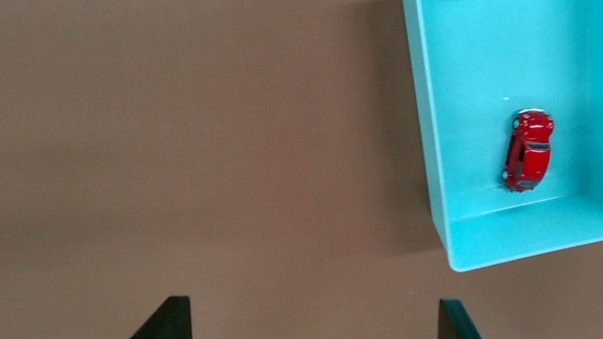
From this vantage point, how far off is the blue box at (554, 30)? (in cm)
The depth is 50.8 cm.
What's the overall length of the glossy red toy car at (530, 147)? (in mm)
around 107 mm
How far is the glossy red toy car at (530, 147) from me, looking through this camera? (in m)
It's 0.515 m away.
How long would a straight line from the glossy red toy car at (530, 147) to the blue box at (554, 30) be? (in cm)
14.4 cm or so.
